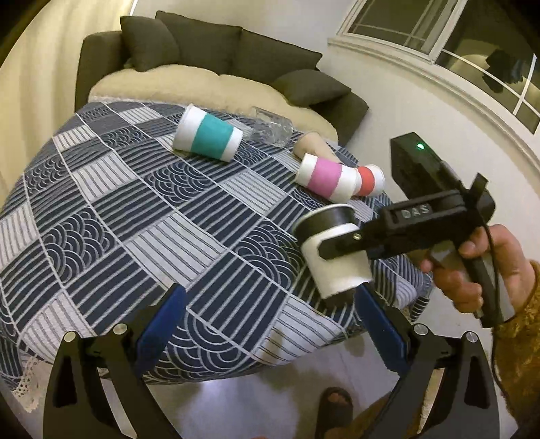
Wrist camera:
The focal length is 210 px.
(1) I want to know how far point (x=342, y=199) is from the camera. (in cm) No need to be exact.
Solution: I'd estimate 32cm.
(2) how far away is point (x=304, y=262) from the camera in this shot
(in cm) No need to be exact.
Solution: Depth: 24cm.
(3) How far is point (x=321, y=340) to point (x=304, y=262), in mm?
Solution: Around 91mm.
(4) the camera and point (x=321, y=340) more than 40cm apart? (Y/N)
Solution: N
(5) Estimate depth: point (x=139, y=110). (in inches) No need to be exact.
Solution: It's roughly 13in from the lens.
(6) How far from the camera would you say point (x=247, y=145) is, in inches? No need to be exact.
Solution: 15in.
